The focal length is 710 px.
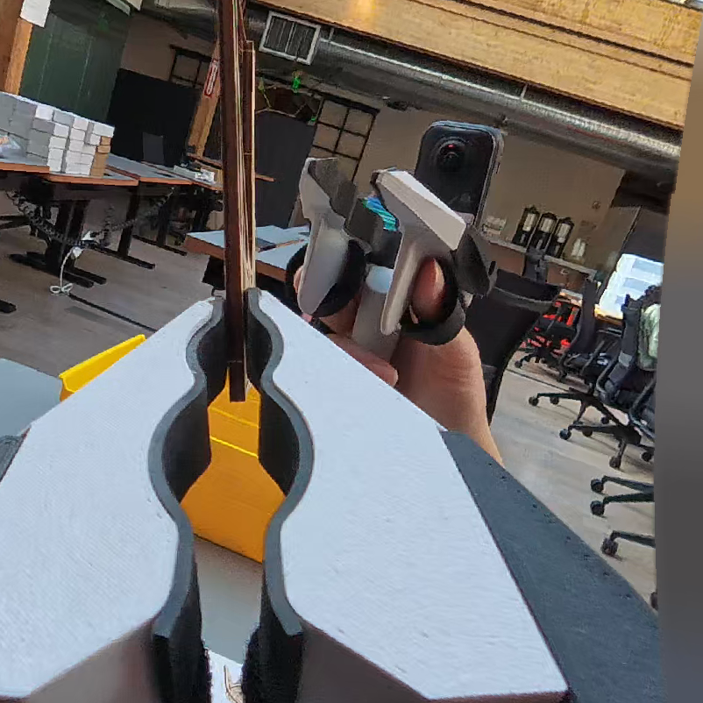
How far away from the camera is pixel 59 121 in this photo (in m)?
3.087

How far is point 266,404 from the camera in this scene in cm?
10.3

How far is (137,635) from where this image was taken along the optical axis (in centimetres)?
6.7

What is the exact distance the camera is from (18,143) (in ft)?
9.972

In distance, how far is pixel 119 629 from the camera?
0.066 m

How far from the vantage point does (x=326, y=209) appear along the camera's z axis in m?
0.310

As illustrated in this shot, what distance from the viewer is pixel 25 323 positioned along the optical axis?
3.198 metres

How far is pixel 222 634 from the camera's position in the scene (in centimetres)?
51.8

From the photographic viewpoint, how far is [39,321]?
3314mm
